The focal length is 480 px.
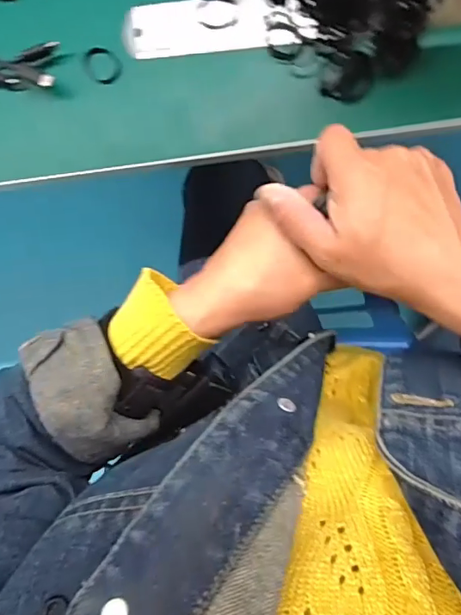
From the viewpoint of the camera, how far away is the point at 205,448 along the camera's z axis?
197 mm

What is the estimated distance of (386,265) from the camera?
0.242 meters

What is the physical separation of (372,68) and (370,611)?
0.315m

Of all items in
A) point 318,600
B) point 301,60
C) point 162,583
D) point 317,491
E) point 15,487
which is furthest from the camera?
point 301,60

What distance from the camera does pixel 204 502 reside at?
0.581 ft

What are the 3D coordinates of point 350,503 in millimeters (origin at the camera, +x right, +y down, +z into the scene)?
(51, 83, 205)

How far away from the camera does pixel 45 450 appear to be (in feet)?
0.960

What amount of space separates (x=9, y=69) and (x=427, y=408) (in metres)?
0.361

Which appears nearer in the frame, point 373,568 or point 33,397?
point 373,568

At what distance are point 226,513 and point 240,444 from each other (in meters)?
0.031

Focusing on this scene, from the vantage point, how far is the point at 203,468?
18.9 centimetres

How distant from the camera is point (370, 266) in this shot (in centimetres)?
24.5

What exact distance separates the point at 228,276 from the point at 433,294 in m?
0.112

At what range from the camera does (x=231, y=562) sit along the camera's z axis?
0.530 feet

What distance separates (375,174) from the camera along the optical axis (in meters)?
0.241

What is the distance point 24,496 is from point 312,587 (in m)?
0.158

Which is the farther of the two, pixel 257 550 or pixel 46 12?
pixel 46 12

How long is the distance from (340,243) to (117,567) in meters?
0.176

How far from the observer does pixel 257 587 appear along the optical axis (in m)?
0.158

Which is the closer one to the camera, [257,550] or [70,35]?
[257,550]

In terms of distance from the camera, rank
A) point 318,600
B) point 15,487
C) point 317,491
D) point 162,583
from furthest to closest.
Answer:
1. point 15,487
2. point 317,491
3. point 318,600
4. point 162,583

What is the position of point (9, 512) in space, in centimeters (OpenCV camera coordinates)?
(-11.0, 10.2, 24.2)

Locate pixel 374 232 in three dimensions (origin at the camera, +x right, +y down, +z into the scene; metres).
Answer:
(0.072, -0.037, 0.240)
